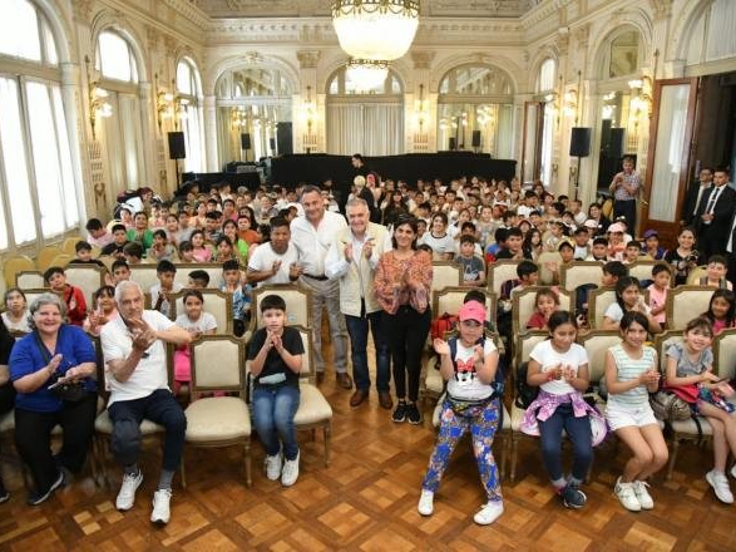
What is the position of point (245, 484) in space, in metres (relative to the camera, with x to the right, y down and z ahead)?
(-0.78, 1.33, 3.68)

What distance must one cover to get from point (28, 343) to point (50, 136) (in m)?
6.94

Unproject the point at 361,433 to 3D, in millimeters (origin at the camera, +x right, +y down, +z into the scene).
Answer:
(-47, 1167, 4304)

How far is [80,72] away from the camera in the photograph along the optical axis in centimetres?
950

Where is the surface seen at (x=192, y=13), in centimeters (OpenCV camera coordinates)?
(-446, -667, 1471)

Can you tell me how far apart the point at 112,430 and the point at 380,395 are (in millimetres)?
2038

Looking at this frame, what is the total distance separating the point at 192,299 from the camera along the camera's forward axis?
4.38 m

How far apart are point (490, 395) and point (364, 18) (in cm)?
564

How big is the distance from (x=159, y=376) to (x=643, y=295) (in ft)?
12.3

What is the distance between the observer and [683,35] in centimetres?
876

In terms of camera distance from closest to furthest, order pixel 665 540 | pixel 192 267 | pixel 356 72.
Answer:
pixel 665 540, pixel 192 267, pixel 356 72

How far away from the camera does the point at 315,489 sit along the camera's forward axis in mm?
3628

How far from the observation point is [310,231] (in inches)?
186

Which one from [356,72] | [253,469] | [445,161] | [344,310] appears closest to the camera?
[253,469]

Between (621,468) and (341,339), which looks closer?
(621,468)

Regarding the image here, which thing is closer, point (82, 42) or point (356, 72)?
point (82, 42)

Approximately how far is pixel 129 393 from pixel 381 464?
168cm

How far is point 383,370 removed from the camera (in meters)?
4.61

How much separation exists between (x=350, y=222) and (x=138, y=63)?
9971mm

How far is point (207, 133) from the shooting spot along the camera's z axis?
1706 centimetres

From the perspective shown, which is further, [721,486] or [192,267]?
[192,267]

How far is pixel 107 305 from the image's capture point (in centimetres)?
424

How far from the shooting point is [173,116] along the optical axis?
13754 millimetres
